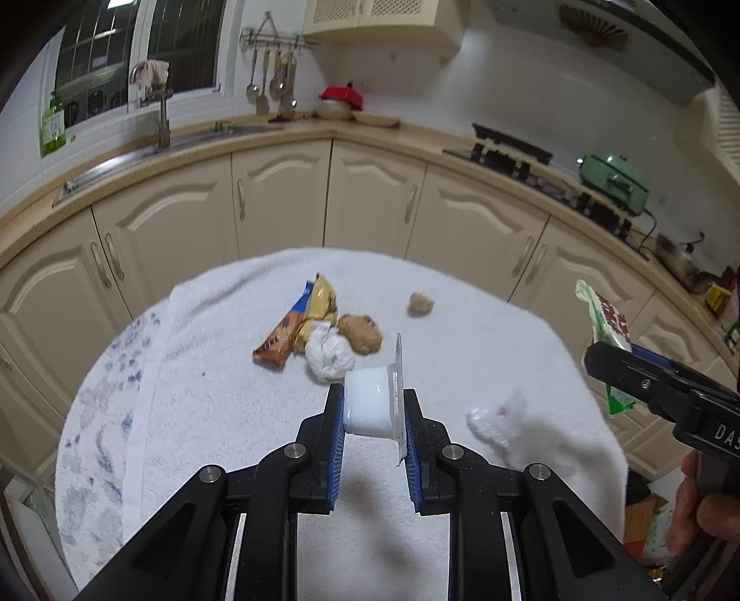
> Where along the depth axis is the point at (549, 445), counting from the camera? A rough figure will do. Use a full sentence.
The distance between the lens and the point at (549, 445) is 0.20 metres.
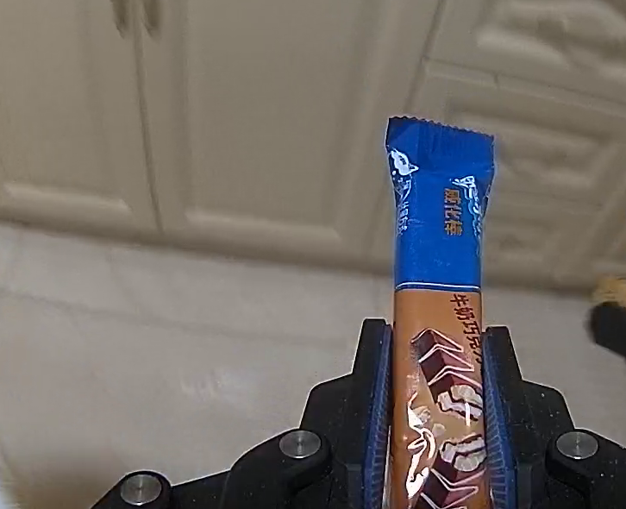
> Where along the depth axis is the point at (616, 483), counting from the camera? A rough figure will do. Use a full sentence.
The distance between the lens and the point at (616, 483) is 0.06 metres.
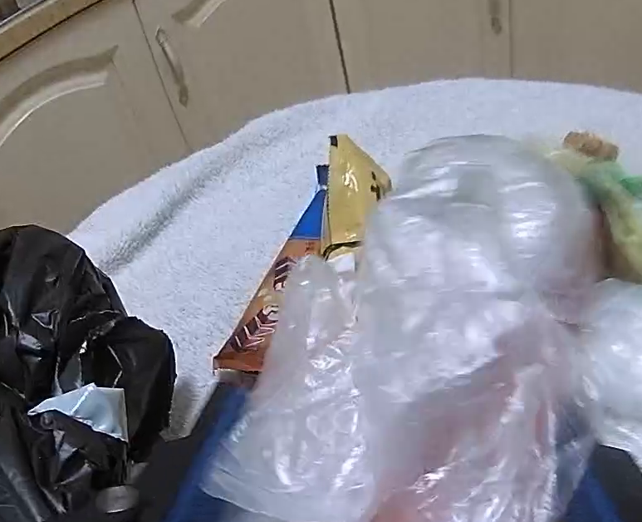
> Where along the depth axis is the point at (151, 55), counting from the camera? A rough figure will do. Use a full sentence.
The distance between the lens and the point at (151, 55) is 0.83 metres.
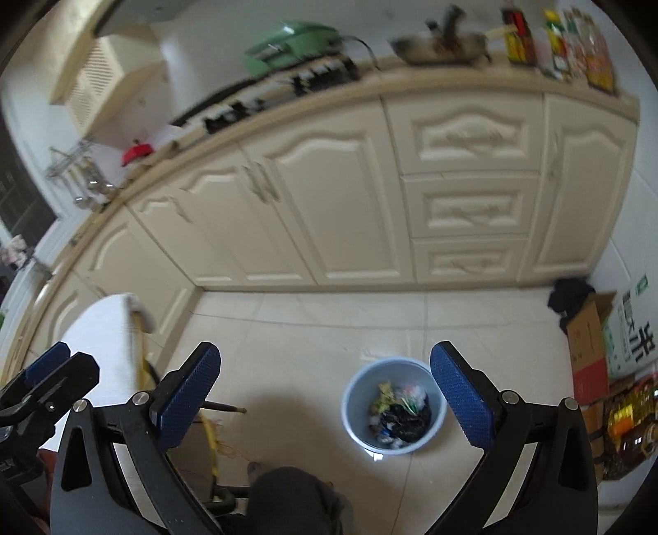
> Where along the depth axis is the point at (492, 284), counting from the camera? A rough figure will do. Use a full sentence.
The distance between the lens and the point at (492, 284) is 0.83 metres.
